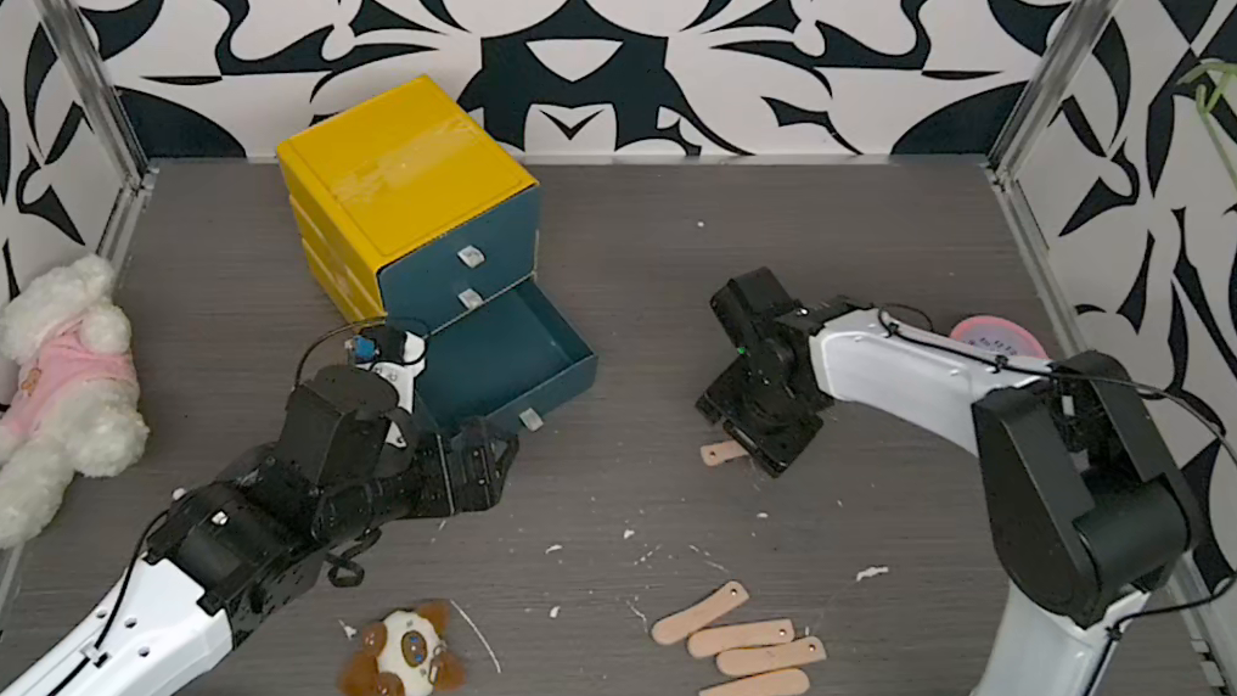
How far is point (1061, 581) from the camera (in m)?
0.506
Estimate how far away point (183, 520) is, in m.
0.547
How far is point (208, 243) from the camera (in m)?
1.203
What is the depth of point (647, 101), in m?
1.198
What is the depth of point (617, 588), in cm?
87.9
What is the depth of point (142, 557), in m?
0.523
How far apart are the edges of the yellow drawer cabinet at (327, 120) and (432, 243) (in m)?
0.192
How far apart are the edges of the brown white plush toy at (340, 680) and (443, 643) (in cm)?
10.0
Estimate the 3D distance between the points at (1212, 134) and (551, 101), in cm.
70.9
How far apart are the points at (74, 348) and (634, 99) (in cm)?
71.5
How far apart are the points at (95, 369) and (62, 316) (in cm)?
8.3
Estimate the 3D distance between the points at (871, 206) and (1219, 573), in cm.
54.5
